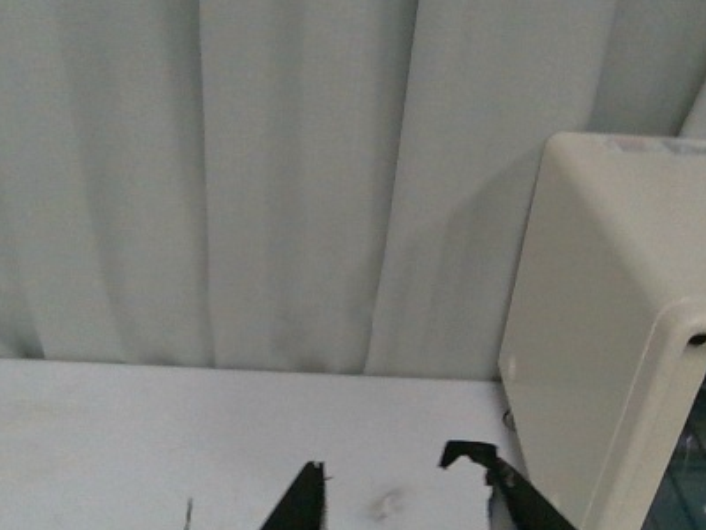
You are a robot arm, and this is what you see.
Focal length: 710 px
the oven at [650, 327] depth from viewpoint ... 0.288 m.
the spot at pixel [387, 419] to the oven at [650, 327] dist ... 0.254 m.
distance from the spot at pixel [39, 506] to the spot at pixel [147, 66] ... 0.277 m.
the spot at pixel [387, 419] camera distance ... 0.507 m.
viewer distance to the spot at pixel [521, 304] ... 0.462 m.
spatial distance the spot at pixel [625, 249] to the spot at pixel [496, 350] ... 0.215 m.
